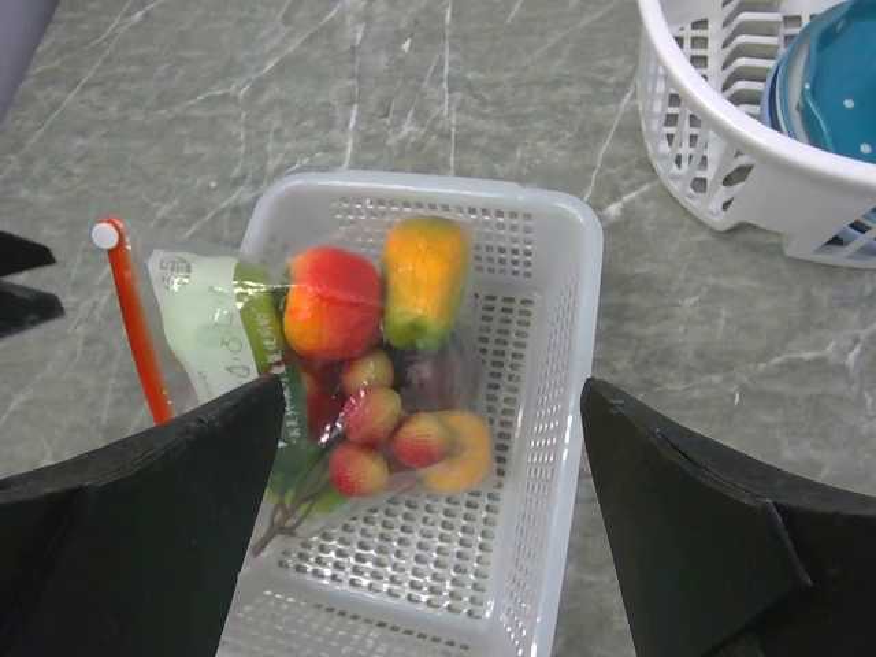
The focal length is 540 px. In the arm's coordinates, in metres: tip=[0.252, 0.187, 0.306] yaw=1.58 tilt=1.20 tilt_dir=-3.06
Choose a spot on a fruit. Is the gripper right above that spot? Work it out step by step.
Fruit: pixel (427, 249)
Where the gripper would land: (521, 465)
Error right in the image ≈ -0.045 m
Error up in the image ≈ 0.130 m
Image right, in the arm's axes = (cos(yaw), sin(yaw)) = (cos(1.58), sin(1.58)) = (-0.009, 1.000)
Image up, in the arm's axes = (-sin(yaw), cos(yaw)) = (-1.000, -0.009)
Move = error right * image right + error up * image up = -0.045 * (-0.009, 1.000) + 0.130 * (-1.000, -0.009) = (-0.130, -0.046) m
New position = tip + move = (0.252, 0.187) + (-0.130, -0.046) = (0.122, 0.141) m
Distance to move = sqrt((-0.130)^2 + (-0.046)^2) = 0.138 m
Lined up (within 0.02 m)? 0.138 >= 0.02, so no
